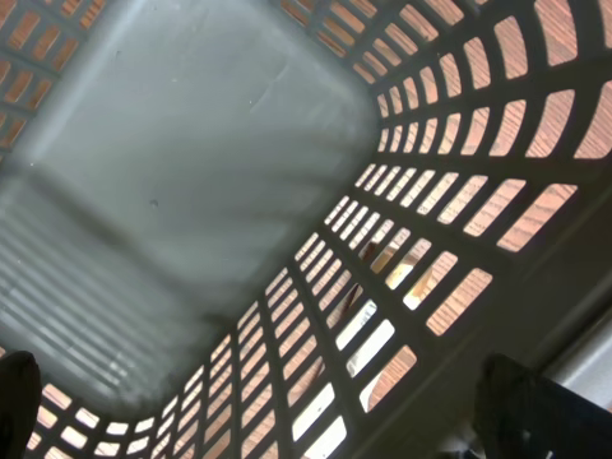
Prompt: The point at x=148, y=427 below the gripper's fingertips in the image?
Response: yes

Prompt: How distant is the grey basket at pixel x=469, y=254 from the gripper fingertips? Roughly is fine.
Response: 103 mm

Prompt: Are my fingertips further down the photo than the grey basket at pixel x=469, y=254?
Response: yes

